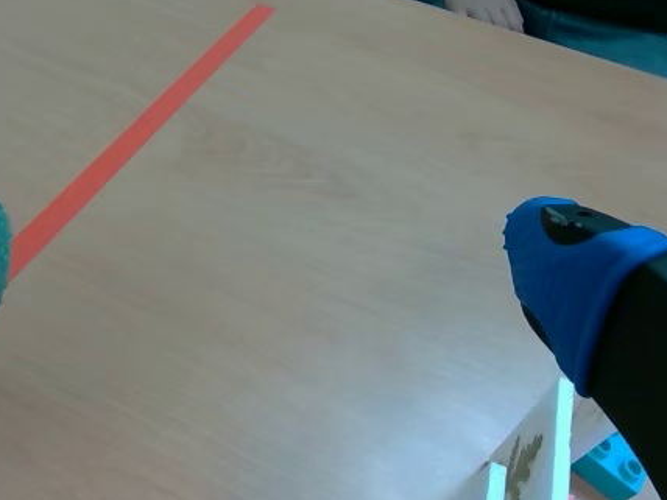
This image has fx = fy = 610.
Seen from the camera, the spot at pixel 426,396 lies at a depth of 0.343 meters.
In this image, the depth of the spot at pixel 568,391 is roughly 0.250 meters.
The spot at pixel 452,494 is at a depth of 0.312 meters.
